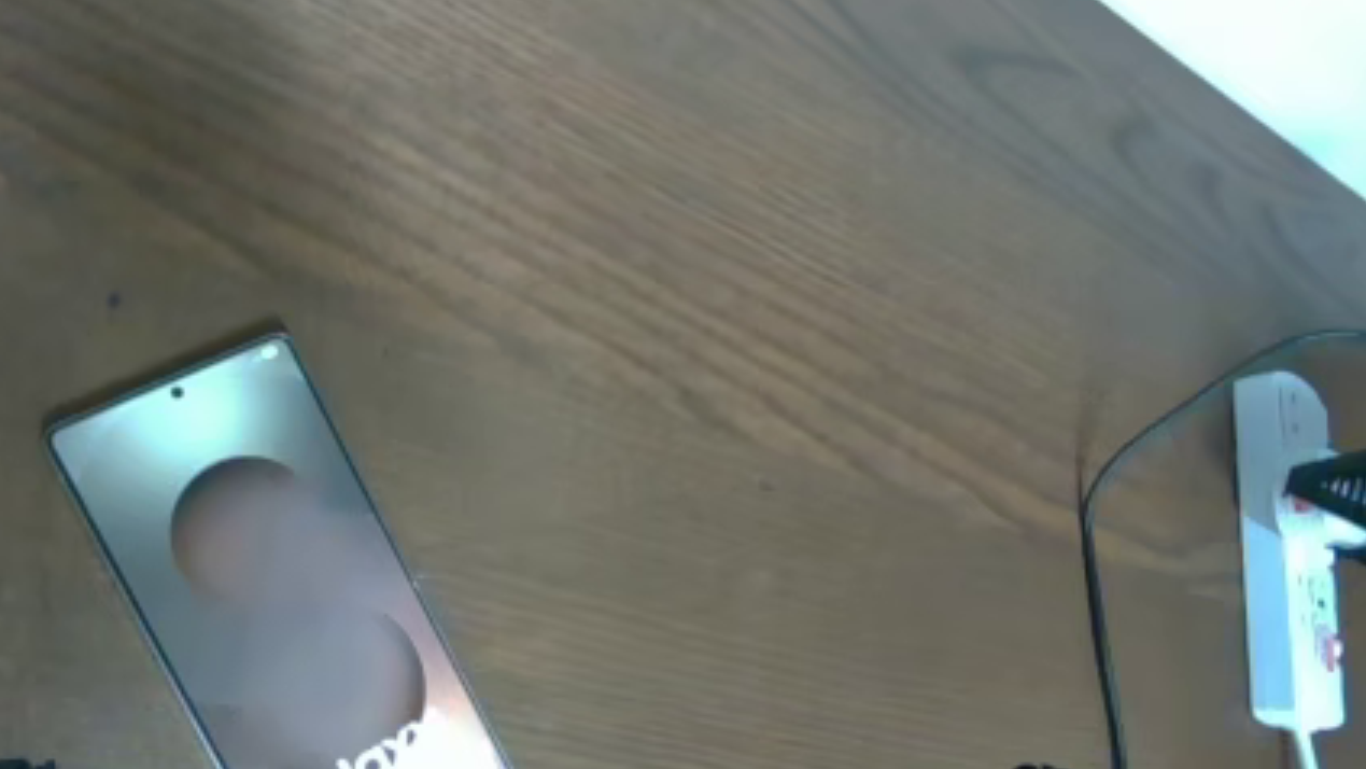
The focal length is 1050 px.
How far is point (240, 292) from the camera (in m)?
0.328
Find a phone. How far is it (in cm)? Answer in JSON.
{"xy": [211, 479], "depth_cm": 30.5}
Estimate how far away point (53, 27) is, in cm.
31.3
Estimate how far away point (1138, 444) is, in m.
0.574
